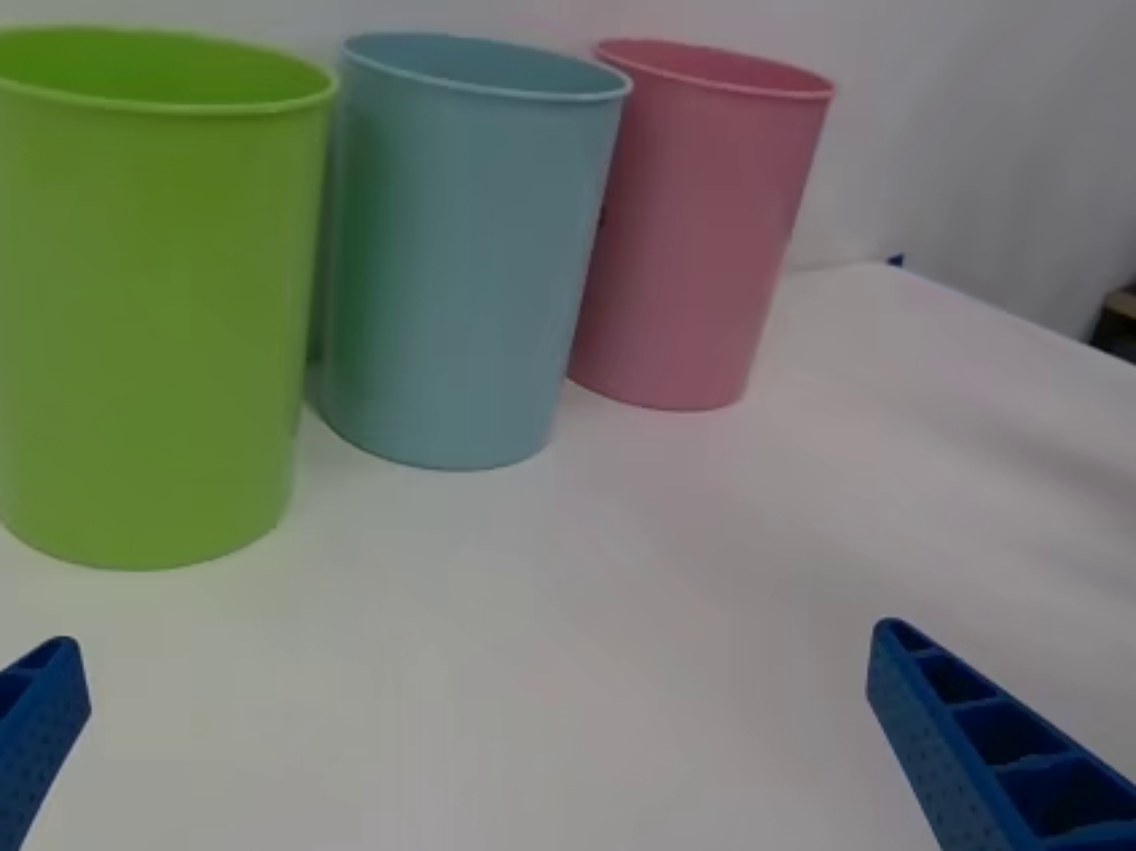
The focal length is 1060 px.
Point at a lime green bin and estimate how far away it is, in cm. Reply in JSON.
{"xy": [143, 259], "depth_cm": 41.6}
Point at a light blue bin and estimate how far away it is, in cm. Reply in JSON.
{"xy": [463, 216], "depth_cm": 52.3}
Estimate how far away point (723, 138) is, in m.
0.608
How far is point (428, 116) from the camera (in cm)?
50.5
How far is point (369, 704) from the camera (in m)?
0.425
